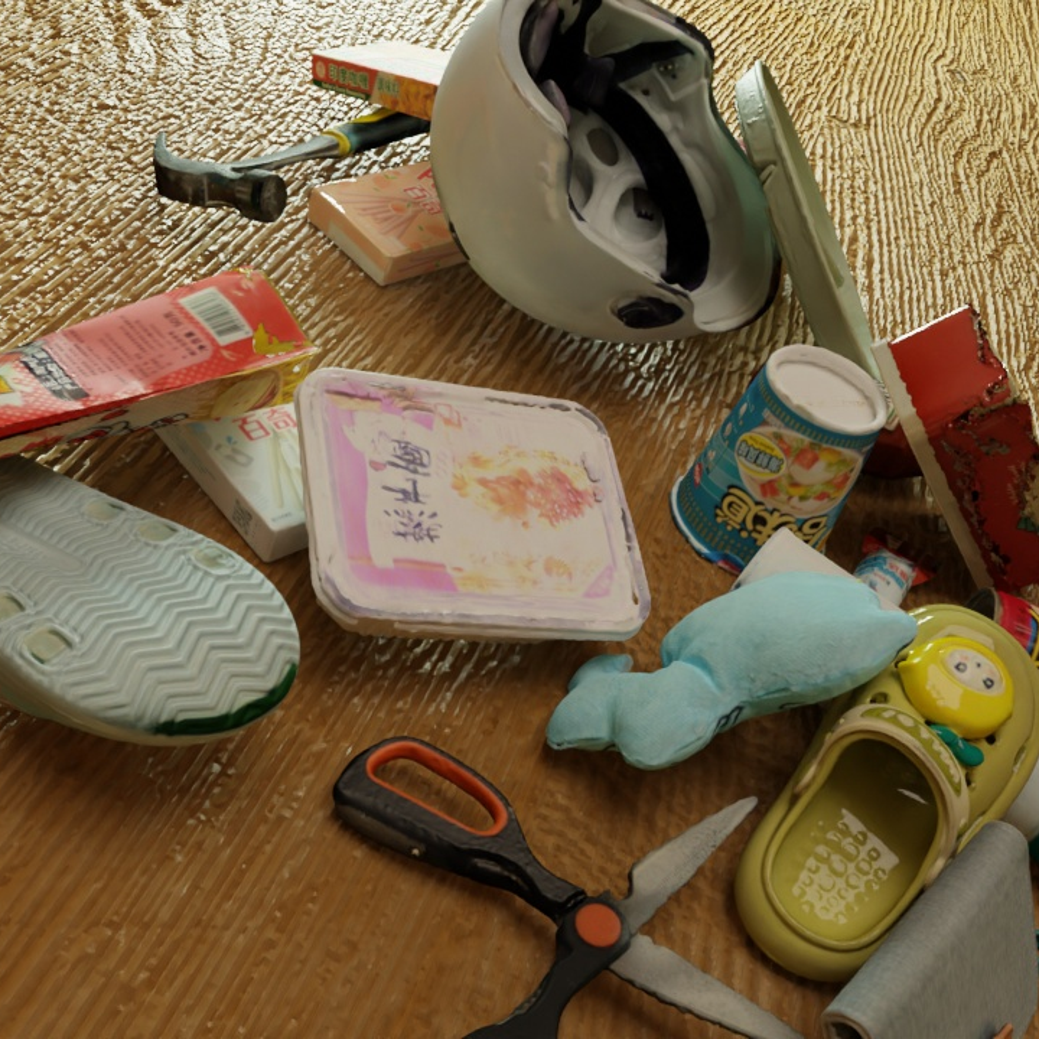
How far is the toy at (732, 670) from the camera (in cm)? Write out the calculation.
Opposite edges: (547, 743), (882, 602)
Physical span ≈ 16.8 cm
Span in pixels = sqrt((882 - 547)^2 + (743 - 602)^2) = 363 px
Focal length ≈ 1320 px
Depth = focal length * physical span / span in pixels = 1320 * 16.8 / 363 = 61.1 cm
